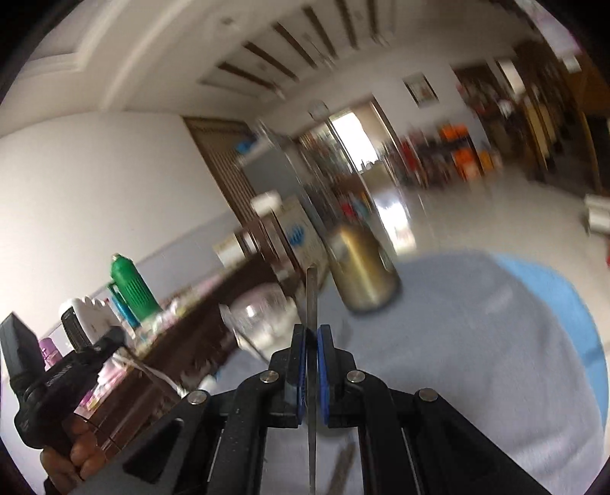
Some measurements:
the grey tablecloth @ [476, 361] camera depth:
26.6 cm
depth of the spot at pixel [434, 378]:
29.1 cm
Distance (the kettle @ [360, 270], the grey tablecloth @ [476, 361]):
30.4 cm
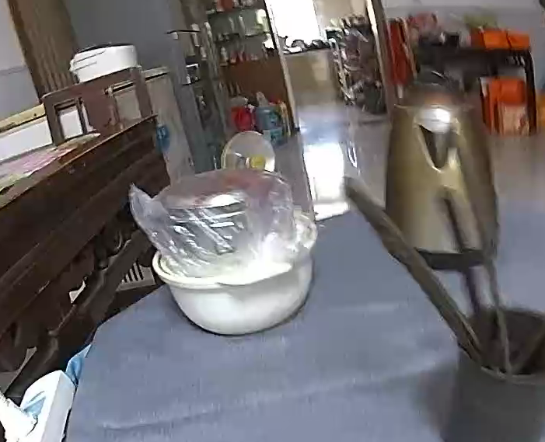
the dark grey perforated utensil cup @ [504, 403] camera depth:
24.9 cm
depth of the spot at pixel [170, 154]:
231.8 cm
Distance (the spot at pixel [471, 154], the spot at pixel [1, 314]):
54.0 cm
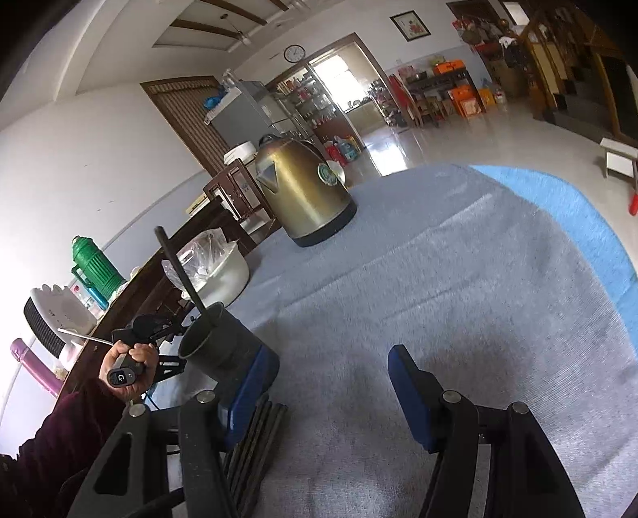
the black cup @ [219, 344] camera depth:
22.6 cm
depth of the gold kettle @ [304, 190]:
44.1 cm
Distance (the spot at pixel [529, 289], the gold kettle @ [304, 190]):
38.1 cm
